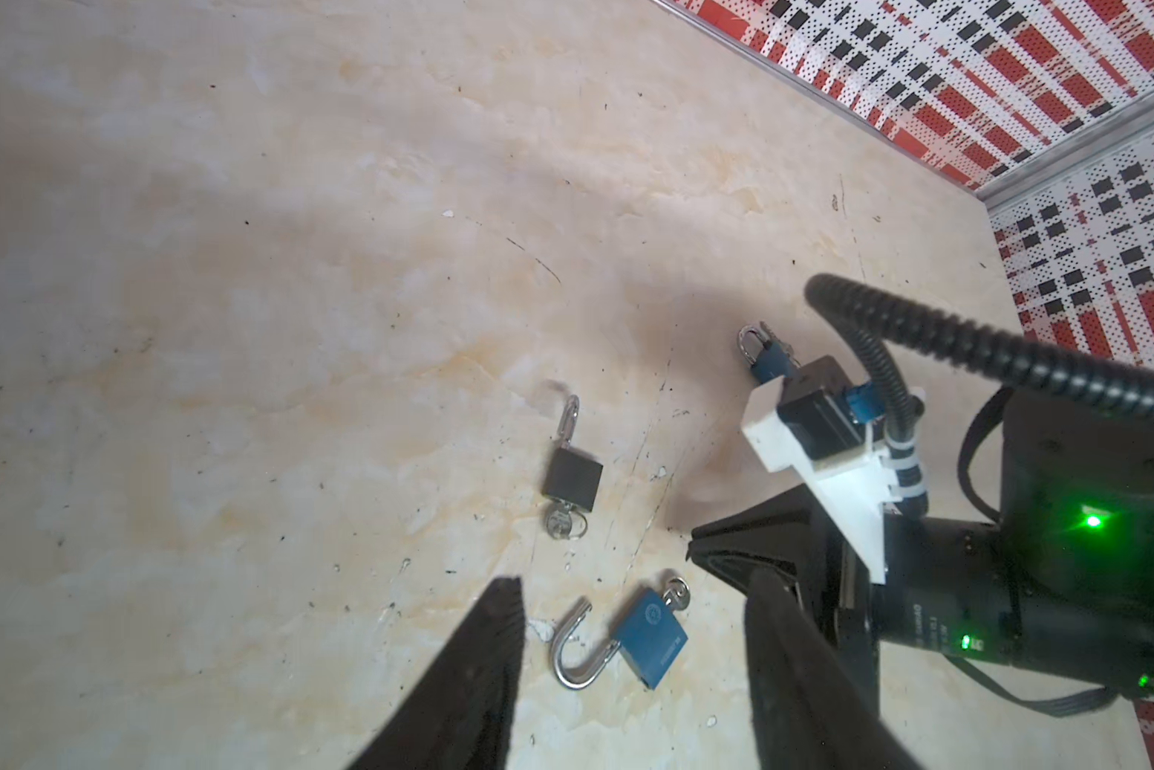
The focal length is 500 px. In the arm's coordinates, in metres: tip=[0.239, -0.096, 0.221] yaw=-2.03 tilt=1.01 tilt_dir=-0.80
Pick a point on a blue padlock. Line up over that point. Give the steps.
Blue padlock: pixel (650, 638)
Where the gripper would land: (436, 595)
Error right in the image: about 0.122 m
Error up in the image: about -0.022 m
Image right, in the arm's axes = (cos(yaw), sin(yaw)) = (cos(-2.03), sin(-2.03)) = (-0.443, -0.896)
Image up, in the arm's axes = (-sin(yaw), cos(yaw)) = (0.896, -0.443)
Move = error right * image right + error up * image up = 0.122 * (-0.443, -0.896) + (-0.022) * (0.896, -0.443) = (-0.074, -0.100) m
New position = tip + move = (0.239, -0.096) + (-0.074, -0.100) = (0.165, -0.196) m
Distance to move = sqrt((-0.074)^2 + (-0.100)^2) = 0.124 m
Lined up before moving (within 0.02 m)? 0.124 >= 0.02, so no
